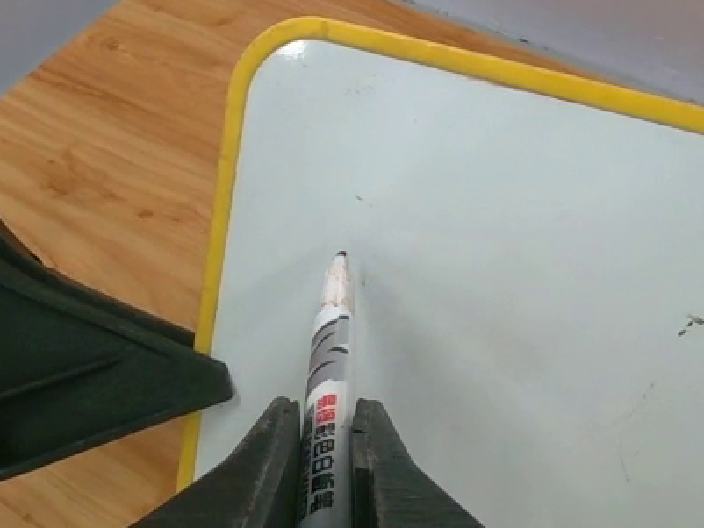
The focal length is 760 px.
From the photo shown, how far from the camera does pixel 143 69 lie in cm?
58.4

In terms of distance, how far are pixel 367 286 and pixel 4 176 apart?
16.01 inches

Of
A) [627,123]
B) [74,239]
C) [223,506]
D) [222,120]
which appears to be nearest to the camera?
[223,506]

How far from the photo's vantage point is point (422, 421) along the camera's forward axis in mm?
214

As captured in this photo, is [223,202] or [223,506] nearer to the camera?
[223,506]

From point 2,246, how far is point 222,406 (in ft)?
0.284

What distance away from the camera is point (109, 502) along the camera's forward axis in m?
0.382

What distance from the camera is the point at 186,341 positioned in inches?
9.45

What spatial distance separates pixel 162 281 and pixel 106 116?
162 mm

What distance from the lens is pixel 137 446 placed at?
400 mm

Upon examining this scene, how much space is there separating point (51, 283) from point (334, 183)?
0.320 feet

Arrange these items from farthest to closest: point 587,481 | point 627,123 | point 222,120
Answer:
point 222,120, point 587,481, point 627,123

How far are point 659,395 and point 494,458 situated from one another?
4.8 centimetres

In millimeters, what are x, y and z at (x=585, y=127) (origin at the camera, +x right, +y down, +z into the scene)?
(55, -32, 180)

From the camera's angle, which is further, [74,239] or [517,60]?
[517,60]

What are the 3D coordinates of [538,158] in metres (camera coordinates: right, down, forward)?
(0.045, -0.025, 0.186)

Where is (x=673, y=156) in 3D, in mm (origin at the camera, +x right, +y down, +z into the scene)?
(74, -24, 175)

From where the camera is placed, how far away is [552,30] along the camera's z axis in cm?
57.1

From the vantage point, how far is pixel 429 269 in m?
0.202

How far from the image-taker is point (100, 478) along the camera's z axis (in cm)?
39.0

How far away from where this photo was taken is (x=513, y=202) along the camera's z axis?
0.190m

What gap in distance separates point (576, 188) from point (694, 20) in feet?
1.281
